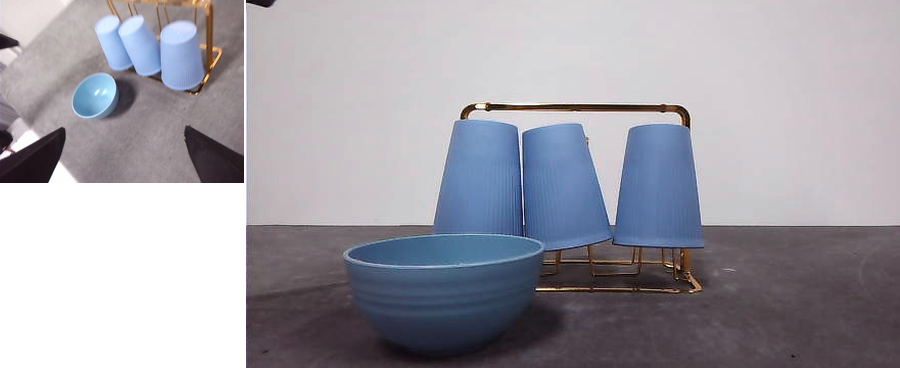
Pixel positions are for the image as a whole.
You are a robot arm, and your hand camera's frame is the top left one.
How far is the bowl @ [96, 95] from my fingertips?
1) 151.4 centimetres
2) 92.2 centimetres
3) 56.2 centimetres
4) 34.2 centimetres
4) 34.2 centimetres
